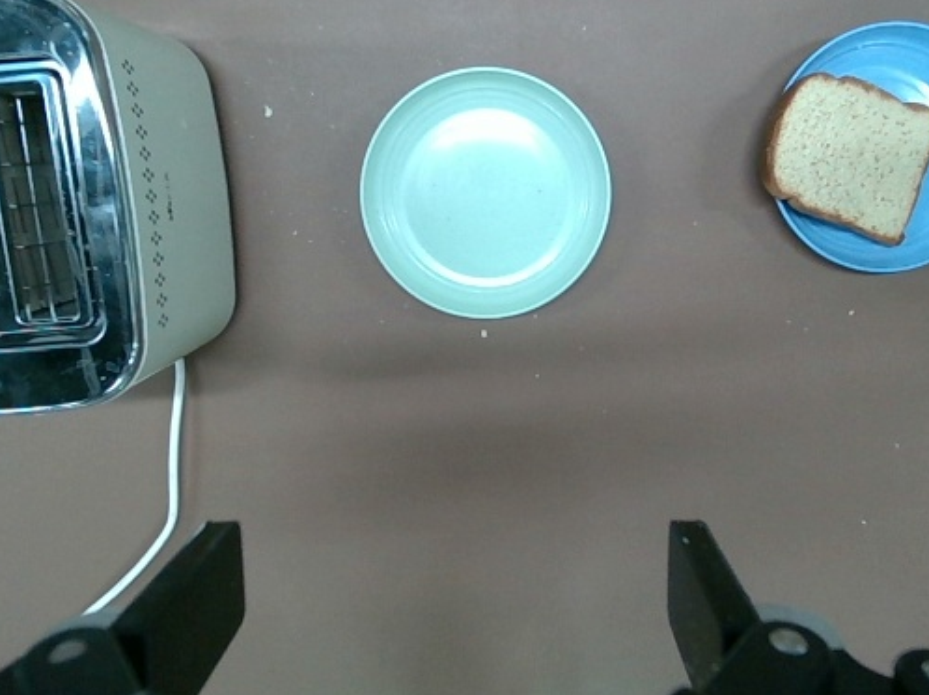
- Is the gripper currently to the right of the toaster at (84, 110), so that it must move left?
= yes
- how far till the fingertips are even with the toaster
Report lengths in m.
= 0.253
- vertical distance from gripper axis to the toaster (end-effector frame)? Report lengths in m. Positive means down.
= -0.127
